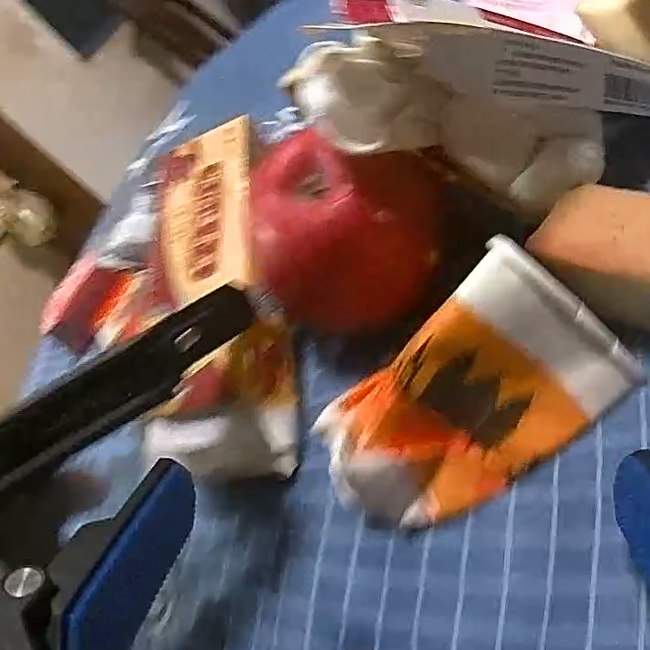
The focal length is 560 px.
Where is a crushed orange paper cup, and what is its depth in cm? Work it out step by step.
Pixel: (514, 366)
Opposite edges: (407, 346), (529, 466)
Span in pixels = √((529 - 407)² + (466 - 346)²) = 171 px
True span ≈ 5.0 cm
Depth = focal length · true span / span in pixels = 560 · 5.0 / 171 = 16.4 cm
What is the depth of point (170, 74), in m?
1.689
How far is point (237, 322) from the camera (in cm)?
19.3
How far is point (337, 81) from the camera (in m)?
0.175
